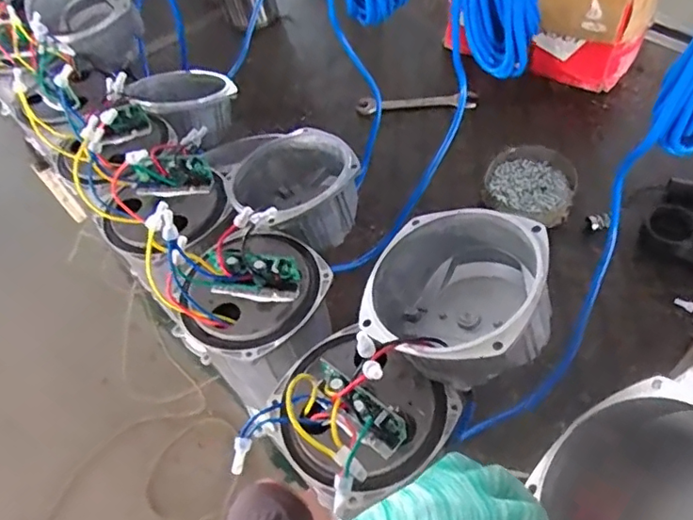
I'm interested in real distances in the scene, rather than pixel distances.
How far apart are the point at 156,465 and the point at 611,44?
1.485m

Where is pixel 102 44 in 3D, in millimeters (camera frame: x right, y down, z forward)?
(-333, -295, 772)

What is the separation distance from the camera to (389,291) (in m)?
0.439

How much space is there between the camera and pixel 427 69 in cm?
102.9

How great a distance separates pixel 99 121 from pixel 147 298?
1.252m

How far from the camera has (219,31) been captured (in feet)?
4.298

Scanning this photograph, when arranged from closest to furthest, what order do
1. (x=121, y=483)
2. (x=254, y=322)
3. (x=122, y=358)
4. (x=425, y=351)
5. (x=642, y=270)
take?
1. (x=425, y=351)
2. (x=254, y=322)
3. (x=642, y=270)
4. (x=121, y=483)
5. (x=122, y=358)

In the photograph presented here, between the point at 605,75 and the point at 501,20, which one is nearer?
the point at 501,20

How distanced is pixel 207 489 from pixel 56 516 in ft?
1.252

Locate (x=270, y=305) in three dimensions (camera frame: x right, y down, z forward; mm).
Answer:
(-68, 41, 499)

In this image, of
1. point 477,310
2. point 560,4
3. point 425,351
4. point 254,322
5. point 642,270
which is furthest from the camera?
point 560,4

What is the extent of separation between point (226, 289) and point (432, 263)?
192mm

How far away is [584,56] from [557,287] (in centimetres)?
46.2

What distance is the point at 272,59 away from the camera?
3.561ft

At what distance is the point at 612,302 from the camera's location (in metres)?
0.693

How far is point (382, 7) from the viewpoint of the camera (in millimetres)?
681

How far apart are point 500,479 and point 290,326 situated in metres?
0.243

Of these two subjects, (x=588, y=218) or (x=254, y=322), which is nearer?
(x=254, y=322)

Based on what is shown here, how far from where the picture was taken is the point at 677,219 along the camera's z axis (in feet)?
2.416

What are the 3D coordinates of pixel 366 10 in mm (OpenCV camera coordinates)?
(26, -306, 668)

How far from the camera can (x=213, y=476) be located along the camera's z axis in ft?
4.957

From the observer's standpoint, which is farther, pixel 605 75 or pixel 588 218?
pixel 605 75

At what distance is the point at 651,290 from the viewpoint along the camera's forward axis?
69.4 centimetres
